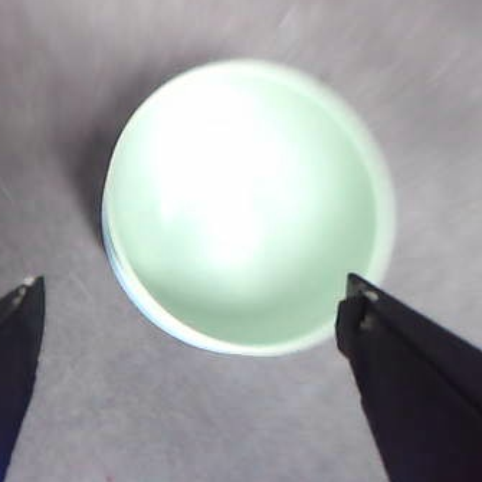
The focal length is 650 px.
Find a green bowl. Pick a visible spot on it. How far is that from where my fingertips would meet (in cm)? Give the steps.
Where the fingertips would meet: at (194, 298), depth ≈ 13.3 cm
Green bowl: at (249, 197), depth ≈ 38.1 cm
Forward = object depth - fingertip depth = 38.1 - 13.3 = 24.8 cm
Right of the fingertips ≈ 3.2 cm
Down from the fingertips ≈ -0.9 cm
Straight-line distance = √(forward² + right² + down²) = √(24.8² + 3.2² + (-0.9)²) = 25.0 cm
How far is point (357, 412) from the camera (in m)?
0.371
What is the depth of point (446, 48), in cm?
44.7
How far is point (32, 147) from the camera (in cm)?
37.7
